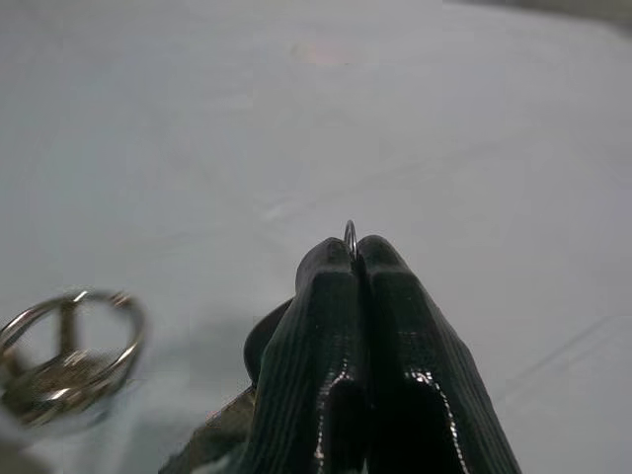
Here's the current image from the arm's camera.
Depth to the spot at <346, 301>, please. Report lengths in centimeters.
6.6 cm
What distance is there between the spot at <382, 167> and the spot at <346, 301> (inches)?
6.3 in
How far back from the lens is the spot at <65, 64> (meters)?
0.270 m
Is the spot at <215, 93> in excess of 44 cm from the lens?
No
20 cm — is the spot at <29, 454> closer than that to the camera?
Yes
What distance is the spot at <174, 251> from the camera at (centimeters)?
15.3 cm
